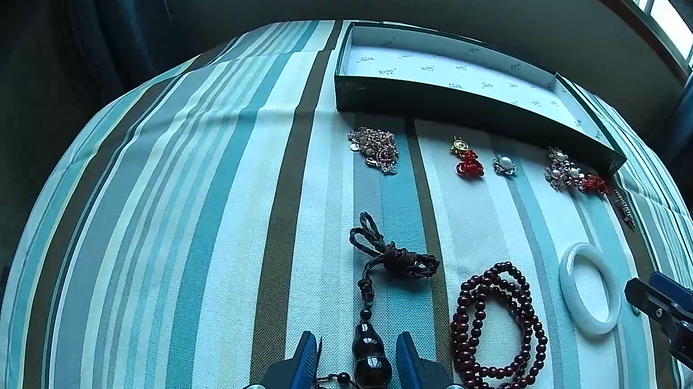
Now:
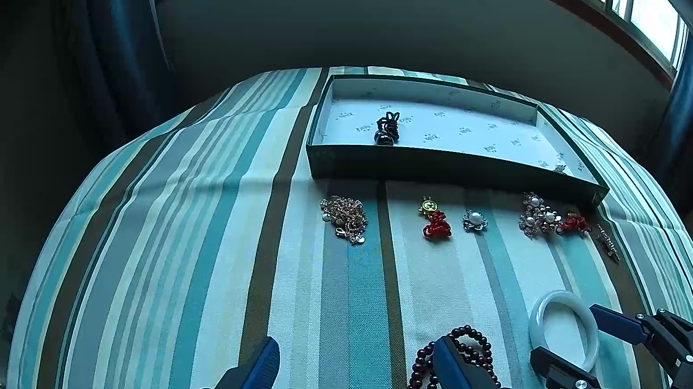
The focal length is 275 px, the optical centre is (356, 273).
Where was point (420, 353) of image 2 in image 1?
[464, 286]
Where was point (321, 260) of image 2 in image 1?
[352, 188]
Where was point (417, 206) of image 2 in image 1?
[448, 145]
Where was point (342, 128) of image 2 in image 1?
[365, 69]
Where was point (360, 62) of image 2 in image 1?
[374, 19]
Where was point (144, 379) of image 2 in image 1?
[143, 326]
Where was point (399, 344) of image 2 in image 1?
[440, 277]
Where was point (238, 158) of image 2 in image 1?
[254, 93]
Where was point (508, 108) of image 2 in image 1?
[527, 71]
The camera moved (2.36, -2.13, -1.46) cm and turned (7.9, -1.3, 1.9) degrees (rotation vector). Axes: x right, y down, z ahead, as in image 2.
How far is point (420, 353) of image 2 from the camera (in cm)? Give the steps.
In image 1: (464, 286)
Lens distortion: small
Corrected for the turn = (464, 286) rotated by (-7.9, 1.3, -1.9) degrees = (474, 321)
Shift in x = 474 − 420 = 54 px
Pixels from centre = 474 − 356 = 118 px
Depth = (focal length × move right − pixels from centre × move ahead) ÷ shift = (275 × 2.36 − 118 × (-1.46)) ÷ 54 = (649 − (-172.28)) ÷ 54 = 821.28 ÷ 54 = 15.2 cm
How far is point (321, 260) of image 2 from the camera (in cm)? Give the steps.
In image 1: (352, 188)
Lens distortion: small
Corrected for the turn = (352, 188) rotated by (-7.9, 1.3, -1.9) degrees = (356, 228)
Shift in x = 356 − 321 = 35 px
Pixels from centre = 356 − 356 = 0 px
Depth = (focal length × move right − pixels from centre × move ahead) ÷ shift = (275 × 2.36 − 0 × (-1.46)) ÷ 35 = (649 − 0) ÷ 35 = 649 ÷ 35 = 18.5 cm
